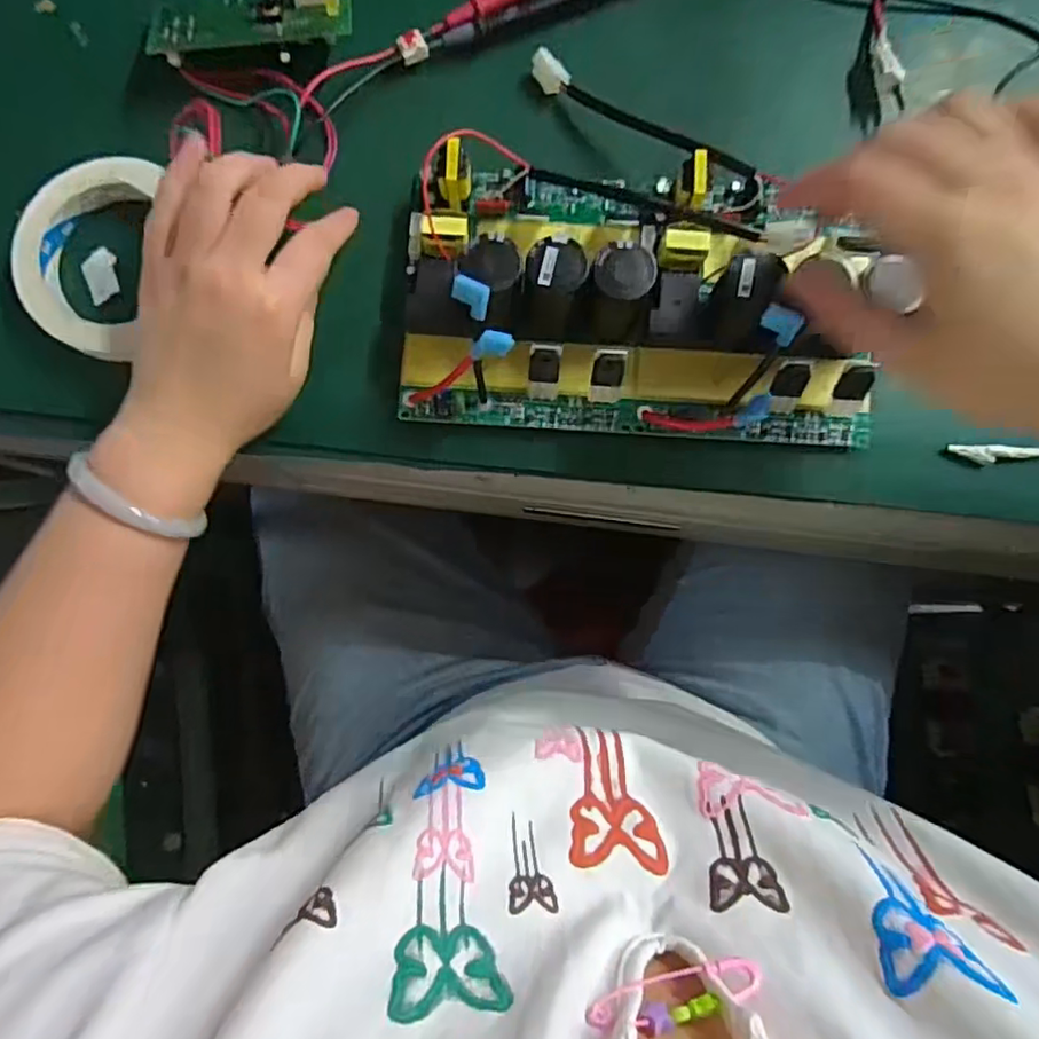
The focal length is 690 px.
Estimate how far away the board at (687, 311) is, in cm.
33.7
